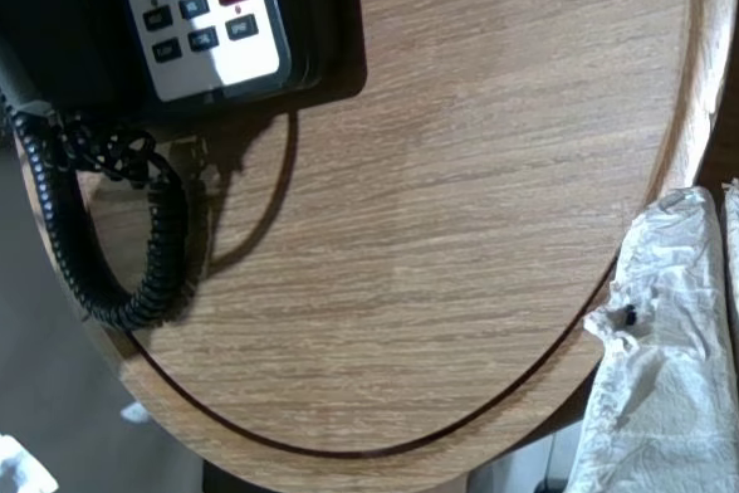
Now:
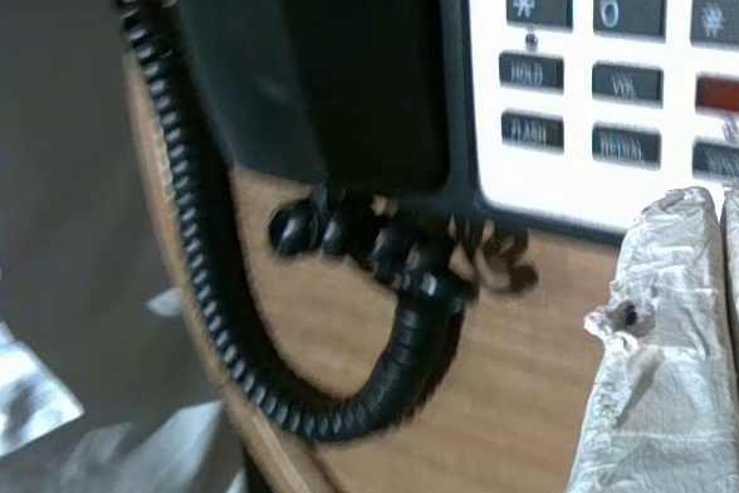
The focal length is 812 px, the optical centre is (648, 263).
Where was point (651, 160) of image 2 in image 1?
[214, 42]
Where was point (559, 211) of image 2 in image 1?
[190, 93]
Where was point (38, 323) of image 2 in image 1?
[29, 430]
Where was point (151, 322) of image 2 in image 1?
[125, 427]
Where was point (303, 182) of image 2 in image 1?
[48, 104]
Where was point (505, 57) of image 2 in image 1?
[145, 16]
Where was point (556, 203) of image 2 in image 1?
[187, 88]
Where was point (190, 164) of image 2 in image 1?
[46, 176]
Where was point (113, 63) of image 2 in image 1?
hidden
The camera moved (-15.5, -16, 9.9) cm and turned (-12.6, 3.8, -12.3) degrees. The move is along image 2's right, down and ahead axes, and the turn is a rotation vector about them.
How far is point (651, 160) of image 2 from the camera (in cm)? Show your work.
In image 1: (214, 42)
Lens distortion: small
With the camera's turn undone = (214, 42) rotated by (12.6, -3.8, 12.3) degrees = (178, -290)
Parallax in x = 178 - 651 = -473 px
Pixels from centre = 178 - 648 = -470 px
Depth = (focal length * move right - pixels from centre * move ahead) / parallax = (812 * (-15.5) - (-470) * 9.9) / (-473) = (-12586 - (-4653)) / (-473) = -7933 / (-473) = 16.8 cm
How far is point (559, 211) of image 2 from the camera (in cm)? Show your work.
In image 1: (190, 93)
Lens distortion: small
With the camera's turn undone = (190, 93) rotated by (12.6, -3.8, 12.3) degrees = (144, -233)
Parallax in y = -233 - 211 = -444 px
Pixels from centre = -233 - 263 = -496 px
Depth = (focal length * move down - pixels from centre * move ahead) / parallax = (812 * (-16) - (-496) * 9.9) / (-444) = (-12992 - (-4910.4)) / (-444) = -8081.6 / (-444) = 18.2 cm
